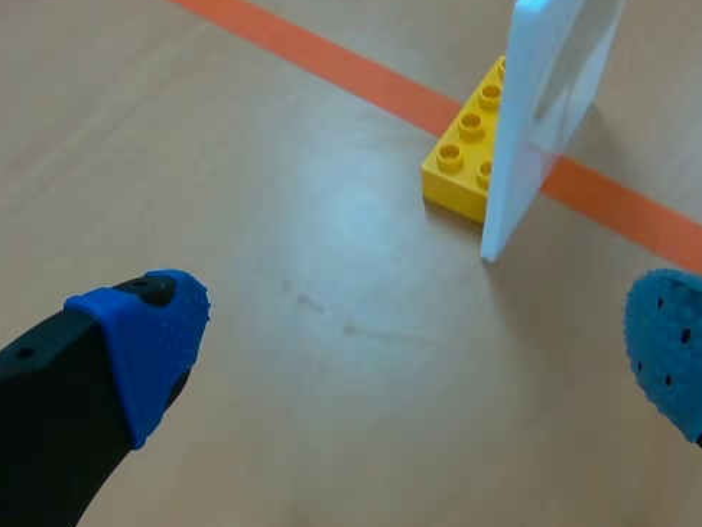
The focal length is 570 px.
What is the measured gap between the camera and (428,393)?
181 mm

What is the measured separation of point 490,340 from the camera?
0.609ft

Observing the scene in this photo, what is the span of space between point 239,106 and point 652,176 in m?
0.17

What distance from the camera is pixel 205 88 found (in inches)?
9.86

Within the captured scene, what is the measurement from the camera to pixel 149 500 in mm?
177

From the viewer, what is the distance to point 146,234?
0.723ft

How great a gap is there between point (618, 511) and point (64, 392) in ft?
0.50

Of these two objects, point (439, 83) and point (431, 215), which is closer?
point (431, 215)

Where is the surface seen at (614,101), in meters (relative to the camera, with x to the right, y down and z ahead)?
(0.105, -0.065, 0.222)

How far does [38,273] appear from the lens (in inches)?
8.60

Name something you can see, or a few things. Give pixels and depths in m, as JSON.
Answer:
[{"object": "card", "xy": [561, 70], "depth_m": 0.149}, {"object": "yellow brick", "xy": [471, 155], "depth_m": 0.201}]

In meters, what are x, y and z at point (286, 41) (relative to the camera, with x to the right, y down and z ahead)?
(-0.029, -0.100, 0.258)

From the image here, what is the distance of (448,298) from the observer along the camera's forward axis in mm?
194

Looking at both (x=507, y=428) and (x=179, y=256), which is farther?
(x=179, y=256)

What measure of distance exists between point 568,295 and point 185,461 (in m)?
0.14

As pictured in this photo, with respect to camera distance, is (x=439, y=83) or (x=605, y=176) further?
(x=439, y=83)

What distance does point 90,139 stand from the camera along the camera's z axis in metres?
0.24

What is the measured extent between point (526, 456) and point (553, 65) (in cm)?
11.2
